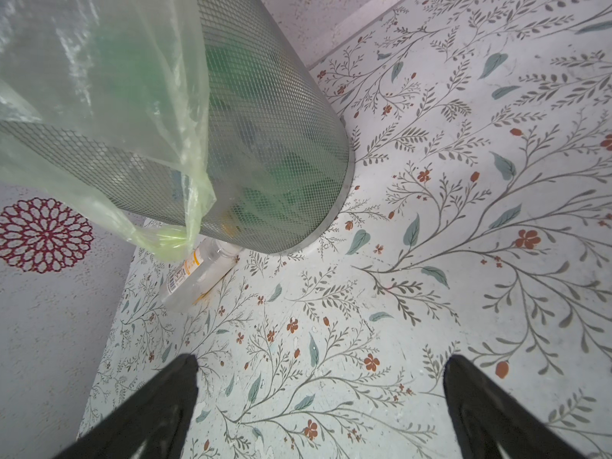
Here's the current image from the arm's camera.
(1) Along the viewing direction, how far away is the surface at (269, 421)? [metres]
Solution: 0.286
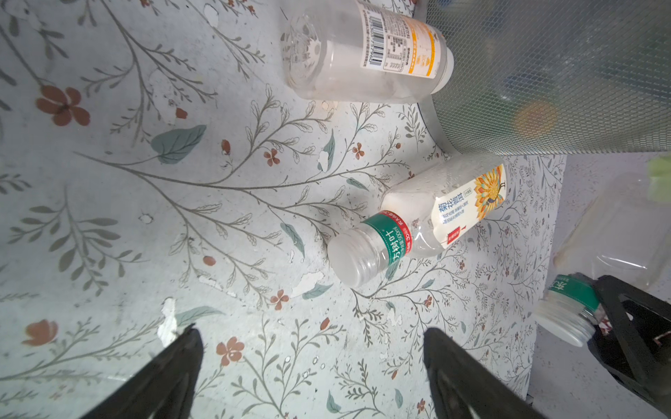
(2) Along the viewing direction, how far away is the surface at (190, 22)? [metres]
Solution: 0.141
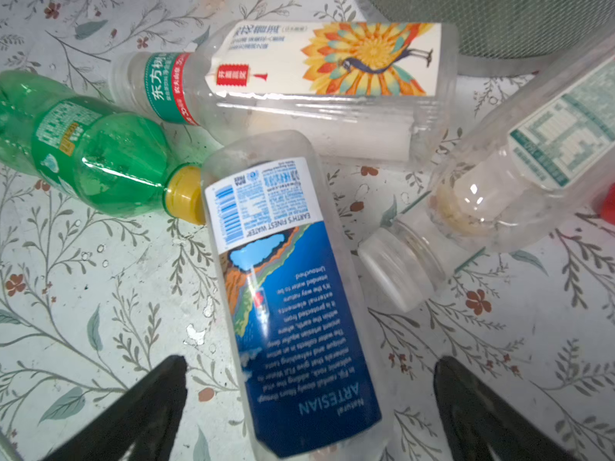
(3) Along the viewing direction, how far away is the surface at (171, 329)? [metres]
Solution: 0.174
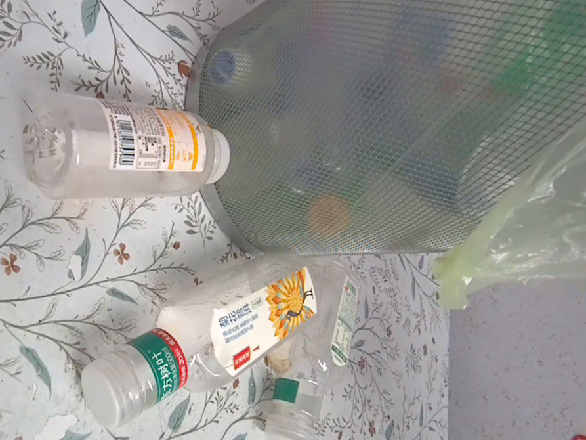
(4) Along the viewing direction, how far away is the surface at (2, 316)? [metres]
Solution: 0.215
